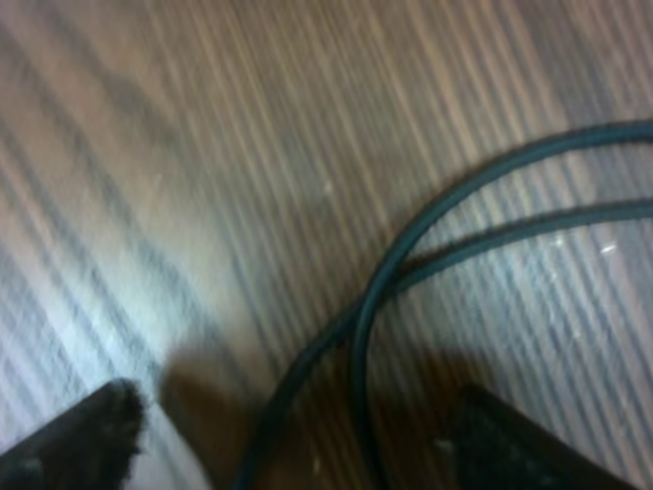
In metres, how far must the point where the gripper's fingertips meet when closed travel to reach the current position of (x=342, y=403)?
0.012

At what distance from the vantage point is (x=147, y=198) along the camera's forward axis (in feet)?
0.345

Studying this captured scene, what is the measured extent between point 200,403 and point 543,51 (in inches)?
4.41

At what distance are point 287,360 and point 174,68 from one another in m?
0.075

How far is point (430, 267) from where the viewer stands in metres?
0.099

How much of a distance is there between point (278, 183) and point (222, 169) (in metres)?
0.014

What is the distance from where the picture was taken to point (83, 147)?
0.349 ft

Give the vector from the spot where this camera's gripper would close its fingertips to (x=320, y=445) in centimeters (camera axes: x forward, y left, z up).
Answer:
(0.8, -0.4, -1.2)

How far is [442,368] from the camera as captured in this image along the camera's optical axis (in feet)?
0.329

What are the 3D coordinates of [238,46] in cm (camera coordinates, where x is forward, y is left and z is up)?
(10.3, 2.1, 4.7)

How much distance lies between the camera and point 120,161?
10.6 cm

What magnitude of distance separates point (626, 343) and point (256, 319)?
0.081m

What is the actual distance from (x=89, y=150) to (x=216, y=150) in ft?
0.109

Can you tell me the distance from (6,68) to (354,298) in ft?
0.347

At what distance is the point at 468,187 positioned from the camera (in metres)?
0.097

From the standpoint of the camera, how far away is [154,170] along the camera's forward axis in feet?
0.345

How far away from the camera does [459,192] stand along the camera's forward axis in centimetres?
9.5

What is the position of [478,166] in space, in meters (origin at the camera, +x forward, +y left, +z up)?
(0.100, -0.034, 0.017)

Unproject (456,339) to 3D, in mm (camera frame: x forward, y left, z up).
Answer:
(100, -29, -21)

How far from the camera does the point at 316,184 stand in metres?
0.102

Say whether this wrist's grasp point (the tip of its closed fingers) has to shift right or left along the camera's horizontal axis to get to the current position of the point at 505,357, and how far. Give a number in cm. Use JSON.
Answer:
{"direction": "right", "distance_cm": 4.5}
